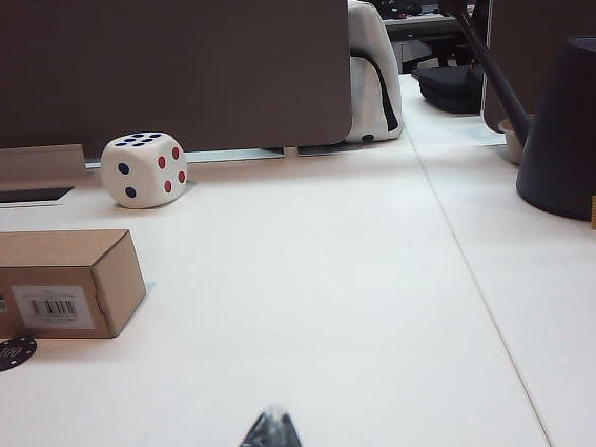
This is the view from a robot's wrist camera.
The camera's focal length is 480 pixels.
**Tell me the distance between the die @ (143, 169) and pixel (3, 29). A rough figure will do. Tell me briefly.**
Estimated: 0.34 meters.

**Give me the depth of pixel (499, 222). A rough figure will do. Tell me briefly.**
0.51 meters.

**What's the camera's distance to the die @ (143, 169)? A rough figure will do. Tell me briefly.**
0.61 meters from the camera.

